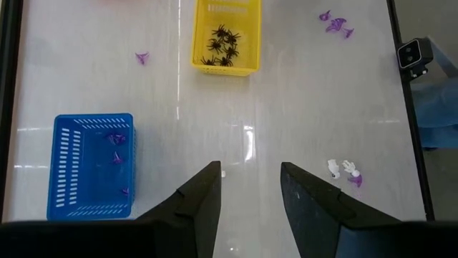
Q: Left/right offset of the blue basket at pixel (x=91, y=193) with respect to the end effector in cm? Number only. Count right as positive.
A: -24.1
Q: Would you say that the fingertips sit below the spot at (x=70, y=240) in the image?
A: no
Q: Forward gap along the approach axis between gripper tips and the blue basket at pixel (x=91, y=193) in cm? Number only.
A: 22.2
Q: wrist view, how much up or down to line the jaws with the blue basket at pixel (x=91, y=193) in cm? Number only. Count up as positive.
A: -17.0
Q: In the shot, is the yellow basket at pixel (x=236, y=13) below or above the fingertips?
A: above
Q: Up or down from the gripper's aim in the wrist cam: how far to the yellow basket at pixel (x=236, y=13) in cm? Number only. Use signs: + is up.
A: 11.6
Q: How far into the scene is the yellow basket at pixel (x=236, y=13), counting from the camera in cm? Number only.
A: 44.2
